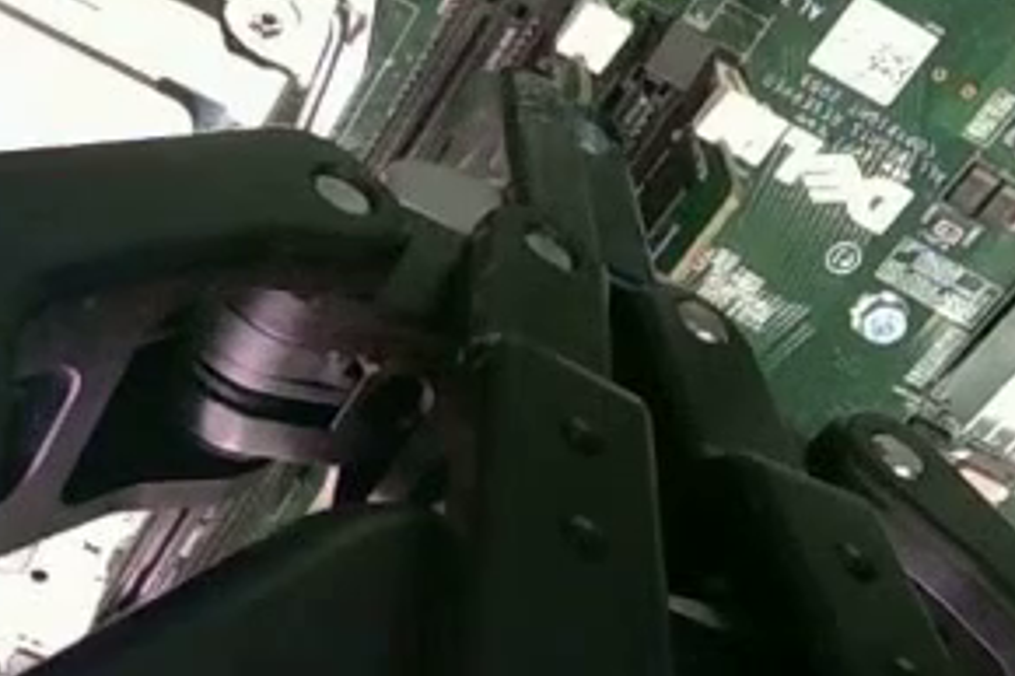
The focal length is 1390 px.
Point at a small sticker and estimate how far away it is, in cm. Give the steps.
Position in the image: (876, 50)
Edge pixels: (852, 90), (895, 13)
Span in pixels = √((895 − 852)² + (90 − 13)²) = 88 px
True span ≈ 1.1 cm
Distance = focal length × true span / span in pixels = 1390 × 1.1 / 88 = 17.4 cm
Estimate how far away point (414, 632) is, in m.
0.081
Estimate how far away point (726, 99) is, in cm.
16.5
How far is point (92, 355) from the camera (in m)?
0.100
